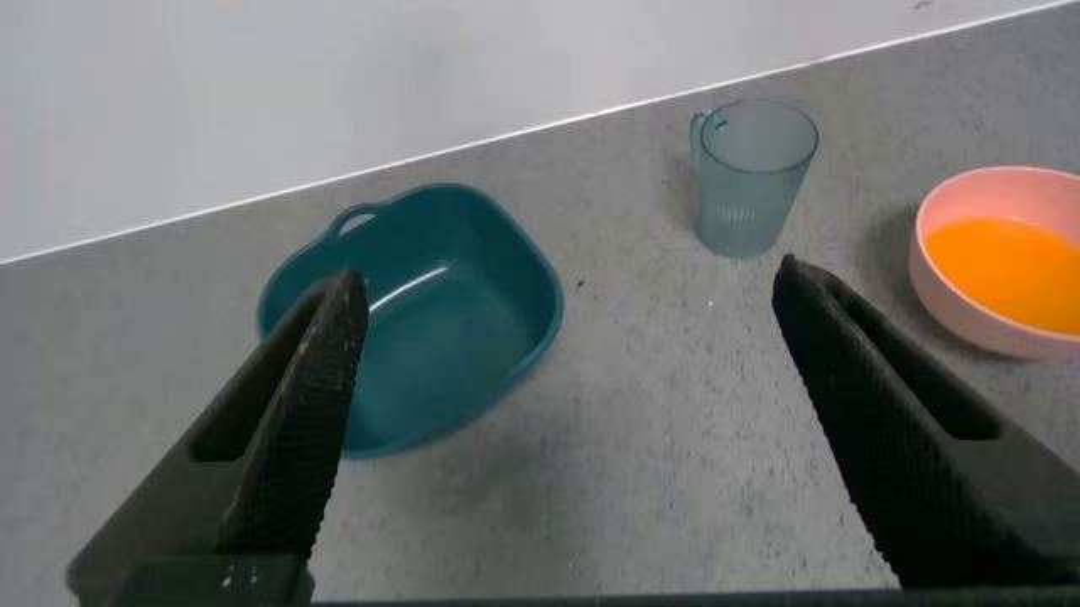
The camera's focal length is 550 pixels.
Q1. If the image is split into two equal columns numbered 0 and 1 from the left, which holds the bowl seen at [945, 295], column 1 or column 0?
A1. column 1

Q2. Would denying that the liquid is to the right of the cup be a mistake?
A2. yes

Q3. If the liquid slid sideways at a constant speed, which way, left or right, would get it out of the photo sooner?
A3. right

